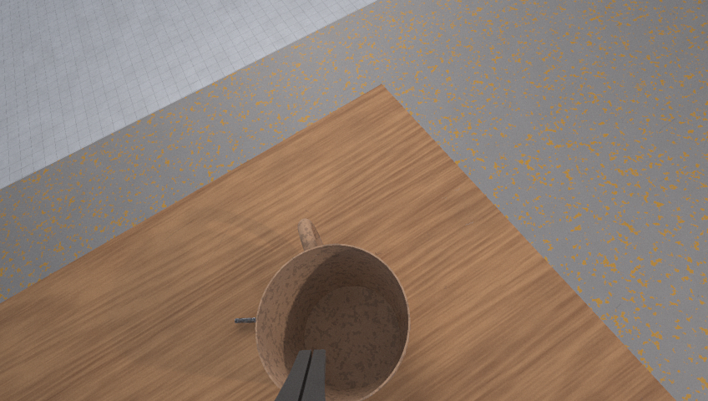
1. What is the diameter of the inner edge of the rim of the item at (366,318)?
8.9cm
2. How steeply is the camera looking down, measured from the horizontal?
62 degrees
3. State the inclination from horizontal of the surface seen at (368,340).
0 degrees
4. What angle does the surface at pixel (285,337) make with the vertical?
7 degrees
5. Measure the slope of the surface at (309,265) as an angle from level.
87 degrees
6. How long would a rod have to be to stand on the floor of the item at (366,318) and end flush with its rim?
7.4cm
